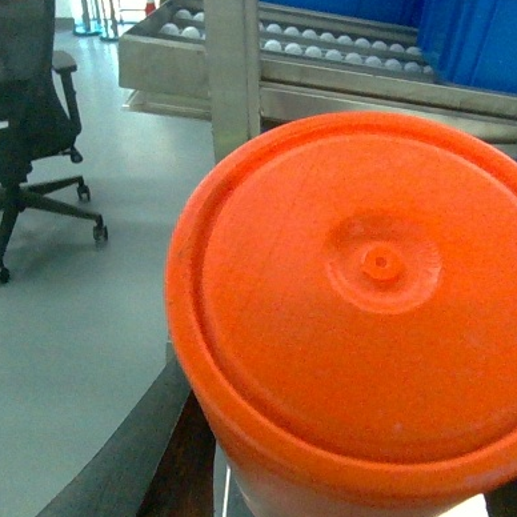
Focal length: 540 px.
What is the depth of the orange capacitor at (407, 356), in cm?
6.3
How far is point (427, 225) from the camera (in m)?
0.06
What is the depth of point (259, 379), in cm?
6.0
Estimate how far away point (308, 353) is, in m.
0.06
